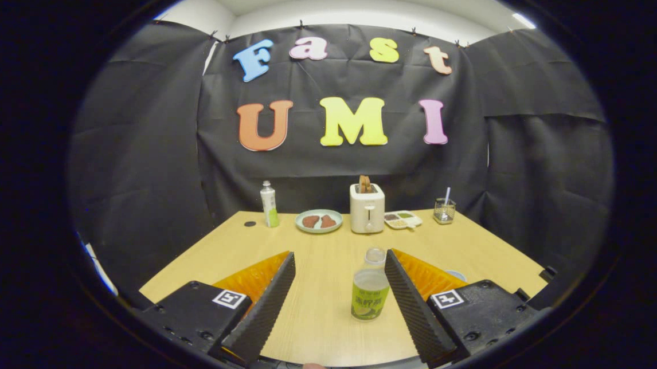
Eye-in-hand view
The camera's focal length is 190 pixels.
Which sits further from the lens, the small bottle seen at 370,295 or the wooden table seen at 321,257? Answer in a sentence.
Given the wooden table seen at 321,257 and the small bottle seen at 370,295, the farther one from the lens is the wooden table.
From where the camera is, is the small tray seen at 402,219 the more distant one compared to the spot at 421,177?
no
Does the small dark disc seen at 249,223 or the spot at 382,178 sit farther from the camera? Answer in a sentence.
Of the small dark disc seen at 249,223 and the spot at 382,178, the one with the larger depth is the spot at 382,178.
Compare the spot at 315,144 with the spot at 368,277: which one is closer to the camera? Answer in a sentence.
Of the spot at 315,144 and the spot at 368,277, the shallower in depth is the spot at 368,277.
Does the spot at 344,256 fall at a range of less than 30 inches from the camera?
yes
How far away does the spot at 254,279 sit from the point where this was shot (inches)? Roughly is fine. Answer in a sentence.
The camera sees the spot at 254,279 at a depth of 4 inches.
